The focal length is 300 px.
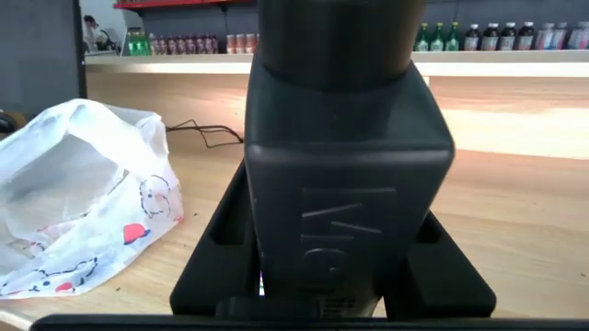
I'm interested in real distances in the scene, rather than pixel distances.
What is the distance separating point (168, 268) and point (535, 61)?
51.6 cm

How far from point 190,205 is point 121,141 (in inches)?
5.23

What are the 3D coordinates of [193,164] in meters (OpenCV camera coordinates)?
(-0.188, -0.004, 0.565)

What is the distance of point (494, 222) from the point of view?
0.366 meters

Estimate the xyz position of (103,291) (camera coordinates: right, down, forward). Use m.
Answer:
(-0.198, 0.130, 0.312)

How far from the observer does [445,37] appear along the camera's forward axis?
5.656 ft

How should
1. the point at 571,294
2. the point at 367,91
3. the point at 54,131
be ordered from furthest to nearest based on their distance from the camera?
the point at 54,131
the point at 571,294
the point at 367,91

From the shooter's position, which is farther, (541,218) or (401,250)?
(541,218)

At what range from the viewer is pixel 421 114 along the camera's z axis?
5.5 cm

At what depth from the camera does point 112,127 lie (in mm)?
428

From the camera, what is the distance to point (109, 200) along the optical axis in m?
0.355

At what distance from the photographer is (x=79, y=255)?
1.051 ft

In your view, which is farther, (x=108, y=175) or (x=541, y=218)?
(x=108, y=175)

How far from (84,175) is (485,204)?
61.1 centimetres

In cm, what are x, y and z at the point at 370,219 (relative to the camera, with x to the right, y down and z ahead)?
(1.6, 1.1, 6.2)

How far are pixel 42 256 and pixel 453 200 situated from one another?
0.497 metres

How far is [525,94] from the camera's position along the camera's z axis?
457mm

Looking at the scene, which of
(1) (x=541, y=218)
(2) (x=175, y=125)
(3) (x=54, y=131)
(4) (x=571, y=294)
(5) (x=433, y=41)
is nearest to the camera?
(4) (x=571, y=294)

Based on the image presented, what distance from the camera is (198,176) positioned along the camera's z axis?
0.522 metres

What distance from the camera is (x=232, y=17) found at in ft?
6.055

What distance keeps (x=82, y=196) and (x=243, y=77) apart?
0.358 metres

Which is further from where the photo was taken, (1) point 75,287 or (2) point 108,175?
(2) point 108,175

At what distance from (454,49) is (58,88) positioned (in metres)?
1.801
